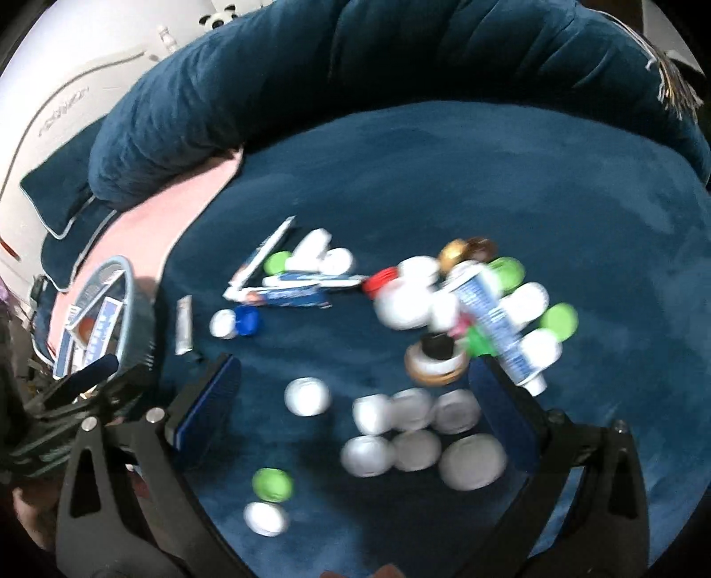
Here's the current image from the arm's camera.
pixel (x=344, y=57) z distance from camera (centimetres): 32.4
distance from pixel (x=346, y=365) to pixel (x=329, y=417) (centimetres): 4.5
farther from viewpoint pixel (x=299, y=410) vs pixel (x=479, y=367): pixel (x=299, y=410)
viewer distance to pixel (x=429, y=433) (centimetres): 16.7
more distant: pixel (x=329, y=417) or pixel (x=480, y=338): pixel (x=329, y=417)
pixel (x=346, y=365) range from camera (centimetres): 21.4
